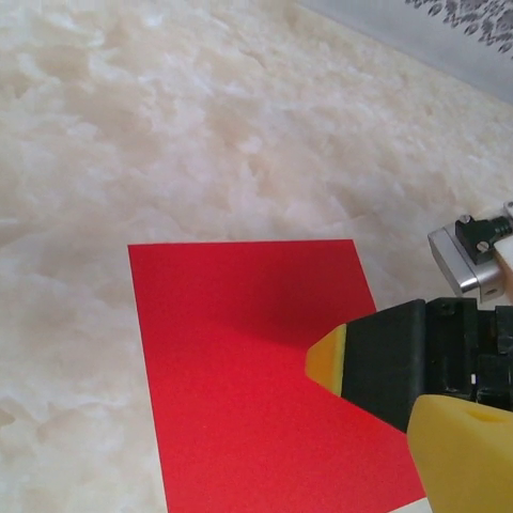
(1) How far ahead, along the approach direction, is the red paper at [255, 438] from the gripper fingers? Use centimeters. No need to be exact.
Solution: 11 centimeters.
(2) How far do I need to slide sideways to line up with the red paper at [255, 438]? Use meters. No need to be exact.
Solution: Right 0.03 meters.
